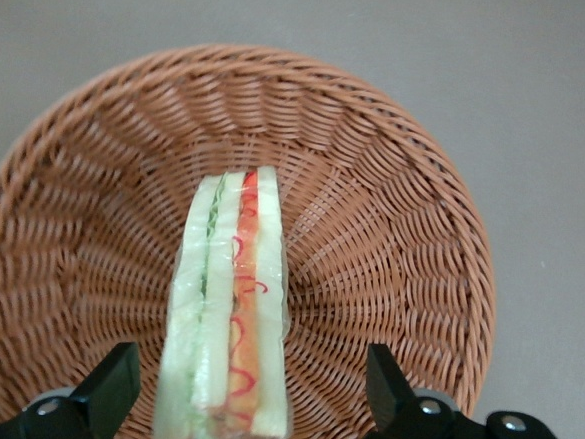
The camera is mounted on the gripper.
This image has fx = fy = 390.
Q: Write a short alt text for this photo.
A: A wrapped sandwich lies in a brown wicker basket, with black gripper fingers at the bottom of the view.
Q: Estimate how far from the lens the point at <241, 432> is. Use a full sentence.
A: The point at <241, 432> lies at roughly 13.6 cm from the camera.
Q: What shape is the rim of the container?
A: Round
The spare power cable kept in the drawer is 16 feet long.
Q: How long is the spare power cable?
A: 16 feet
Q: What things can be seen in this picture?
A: A woven basket, a wrapped sandwich, two black gripper fingers and a plain grey surface.
Q: Distance of the spot at <231, 310> from the lens? Use a full sentence.
A: The depth of the spot at <231, 310> is 16.0 cm.
Q: Guess how far the woven wicker basket at <381, 210> is from the lens. Use a full sentence.
A: The camera sees the woven wicker basket at <381, 210> at a depth of 25.1 cm.
